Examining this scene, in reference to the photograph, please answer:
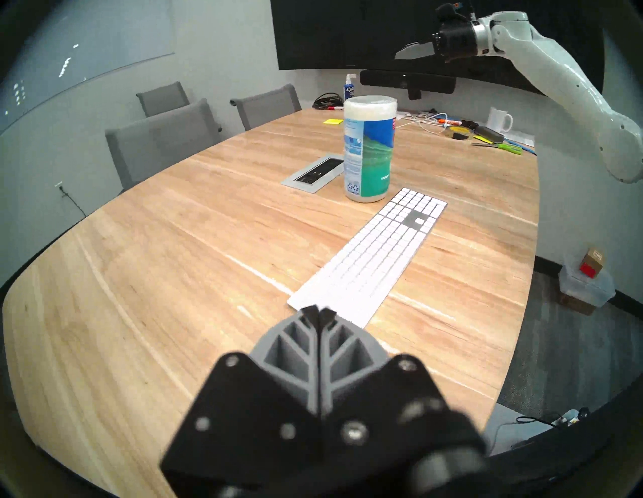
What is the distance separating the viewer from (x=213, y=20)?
1529 mm

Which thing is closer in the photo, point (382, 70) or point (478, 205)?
point (478, 205)

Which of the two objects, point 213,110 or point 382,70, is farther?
point 213,110

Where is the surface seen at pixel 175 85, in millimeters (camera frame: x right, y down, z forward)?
(-1376, -1548, 2041)

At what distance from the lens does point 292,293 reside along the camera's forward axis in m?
0.39

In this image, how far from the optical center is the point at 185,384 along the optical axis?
28.5cm

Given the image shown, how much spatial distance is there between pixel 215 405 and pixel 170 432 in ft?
0.96

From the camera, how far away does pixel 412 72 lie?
3.308 feet

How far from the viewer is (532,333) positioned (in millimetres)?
1037

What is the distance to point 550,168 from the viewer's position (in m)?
0.98

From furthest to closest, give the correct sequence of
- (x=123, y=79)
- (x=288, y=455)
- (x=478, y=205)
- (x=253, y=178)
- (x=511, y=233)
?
(x=123, y=79), (x=253, y=178), (x=478, y=205), (x=511, y=233), (x=288, y=455)

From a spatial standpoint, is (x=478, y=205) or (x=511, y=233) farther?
(x=478, y=205)

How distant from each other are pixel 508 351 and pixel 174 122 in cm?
126.9

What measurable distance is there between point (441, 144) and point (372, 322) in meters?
0.79

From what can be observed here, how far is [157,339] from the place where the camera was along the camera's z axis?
0.33 m

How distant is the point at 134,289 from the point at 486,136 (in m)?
1.22

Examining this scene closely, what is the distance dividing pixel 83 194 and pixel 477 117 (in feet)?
9.76

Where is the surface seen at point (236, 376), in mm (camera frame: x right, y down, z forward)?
(-25, 39, 70)

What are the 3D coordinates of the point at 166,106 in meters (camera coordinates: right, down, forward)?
(-1.433, -1.318, 2.027)

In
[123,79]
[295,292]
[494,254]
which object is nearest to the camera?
[295,292]

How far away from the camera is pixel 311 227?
0.51 m

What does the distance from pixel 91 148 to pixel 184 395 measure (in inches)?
100.33

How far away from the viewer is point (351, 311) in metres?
0.35
